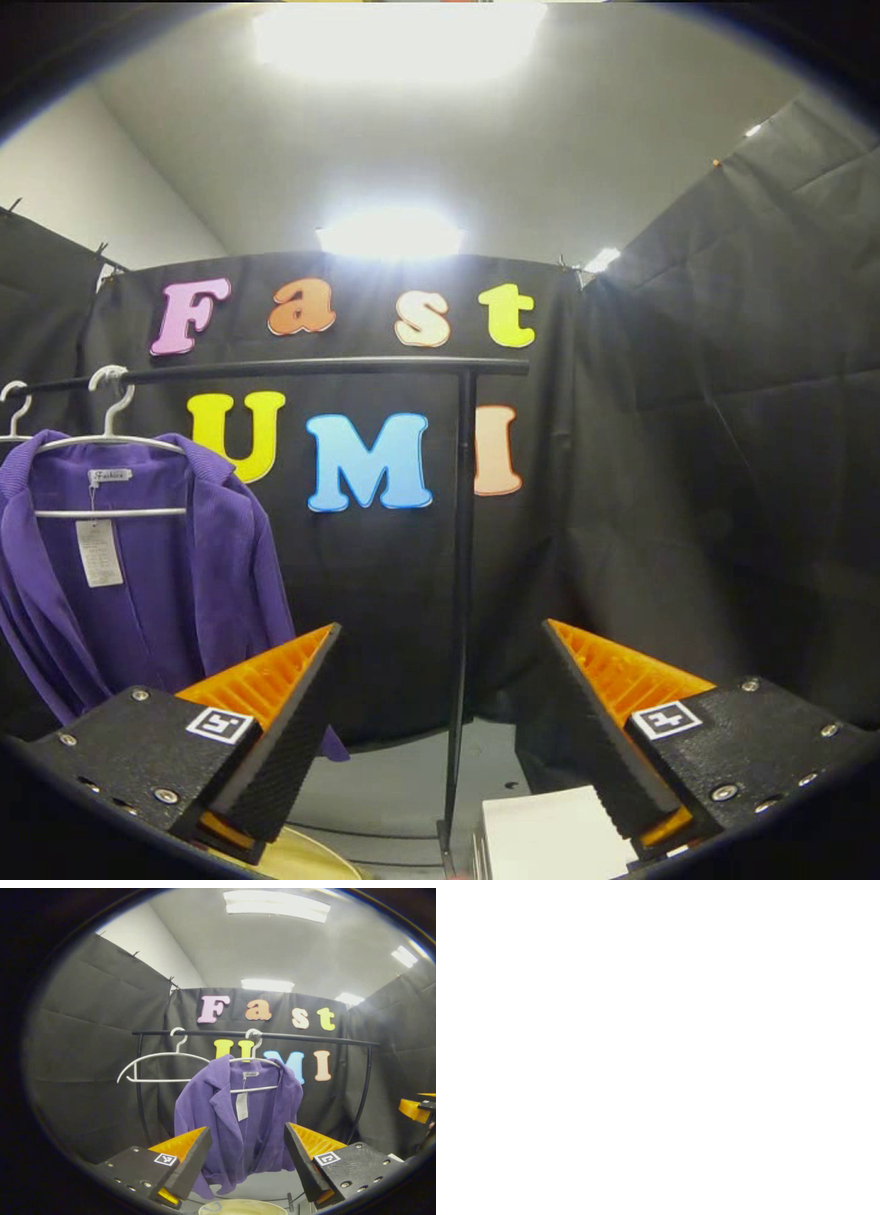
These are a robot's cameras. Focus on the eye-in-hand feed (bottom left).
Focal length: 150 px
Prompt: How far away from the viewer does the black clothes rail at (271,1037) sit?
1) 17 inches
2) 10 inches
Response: 1

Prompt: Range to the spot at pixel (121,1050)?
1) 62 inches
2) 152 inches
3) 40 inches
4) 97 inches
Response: 3

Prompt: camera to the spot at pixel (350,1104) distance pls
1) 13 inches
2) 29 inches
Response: 2

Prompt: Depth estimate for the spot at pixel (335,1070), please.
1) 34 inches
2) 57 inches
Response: 1

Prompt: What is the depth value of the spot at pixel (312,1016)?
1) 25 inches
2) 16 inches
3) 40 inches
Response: 3

